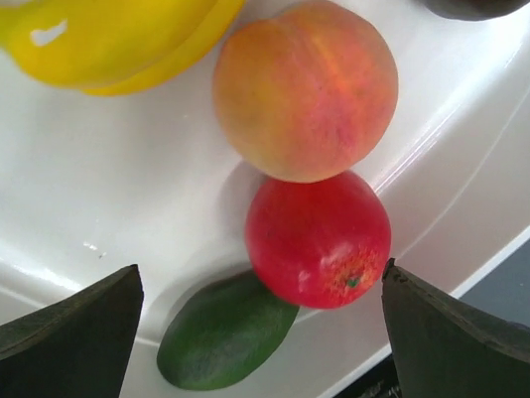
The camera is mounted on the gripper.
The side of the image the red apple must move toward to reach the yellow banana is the left.
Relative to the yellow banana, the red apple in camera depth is farther.
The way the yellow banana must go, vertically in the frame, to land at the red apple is down.
